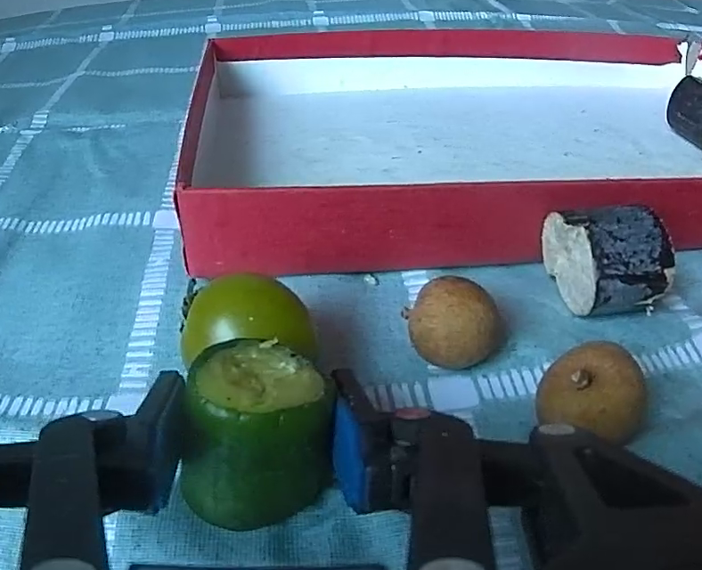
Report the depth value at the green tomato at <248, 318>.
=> 160 millimeters
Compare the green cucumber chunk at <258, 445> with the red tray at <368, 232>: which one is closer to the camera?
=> The green cucumber chunk
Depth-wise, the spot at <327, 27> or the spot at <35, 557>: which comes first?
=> The spot at <35, 557>
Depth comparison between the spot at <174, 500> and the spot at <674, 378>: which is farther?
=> The spot at <674, 378>
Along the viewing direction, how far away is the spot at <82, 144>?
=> 315 millimeters
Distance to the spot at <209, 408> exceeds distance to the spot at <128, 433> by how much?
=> 23 millimeters
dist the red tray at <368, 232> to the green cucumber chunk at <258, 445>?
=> 99 millimeters
